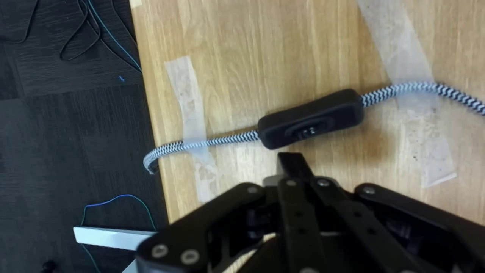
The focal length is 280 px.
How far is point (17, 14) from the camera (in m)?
1.076
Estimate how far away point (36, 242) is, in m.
1.398
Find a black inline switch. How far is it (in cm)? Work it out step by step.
Position in the image: (332, 113)
Edge pixels: (258, 134), (361, 104)
Size in pixels = √((361 − 258)² + (134 − 104)²) = 107 px
True size ≈ 5.6 cm
Depth = focal length × true size ÷ size in pixels = 280 × 5.6 ÷ 107 = 14.7 cm
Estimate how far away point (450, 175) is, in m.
0.156
